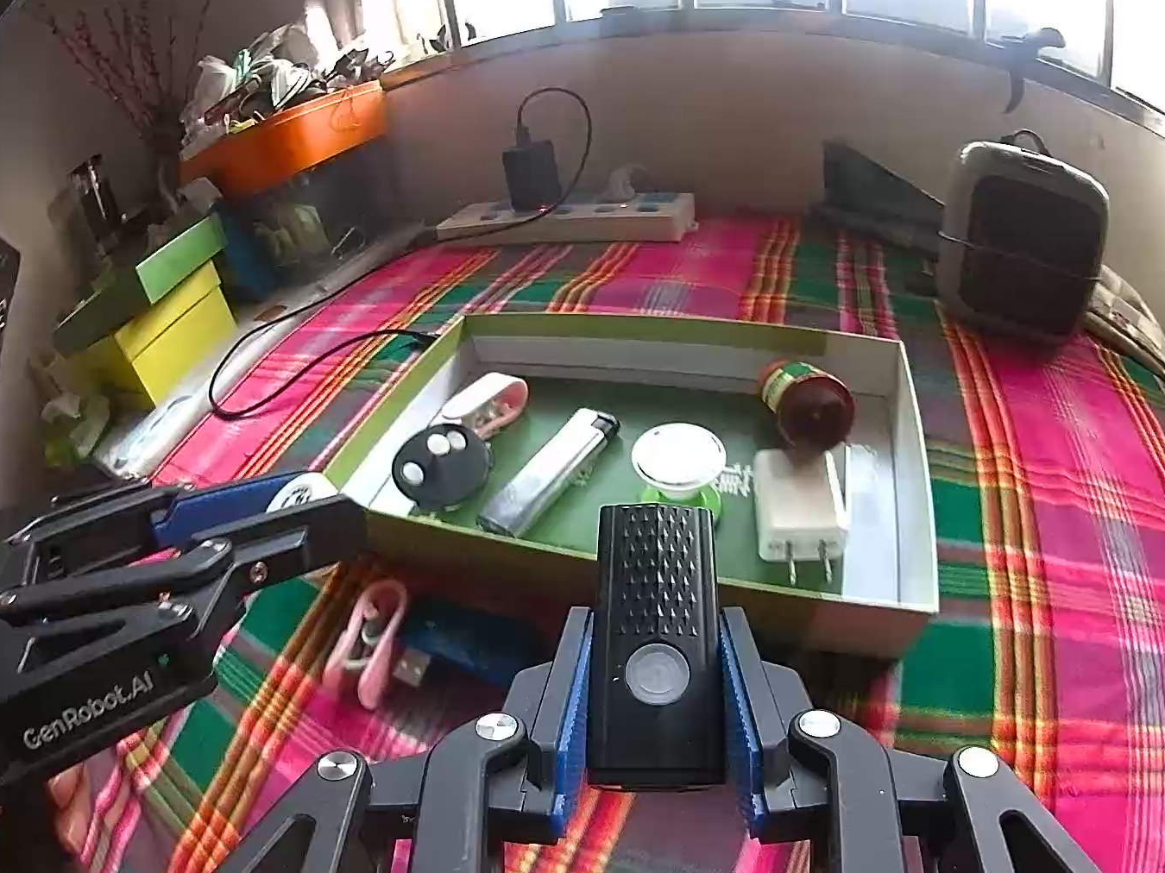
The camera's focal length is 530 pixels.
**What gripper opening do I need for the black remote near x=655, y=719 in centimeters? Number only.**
2.5

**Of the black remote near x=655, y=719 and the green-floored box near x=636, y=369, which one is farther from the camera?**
green-floored box

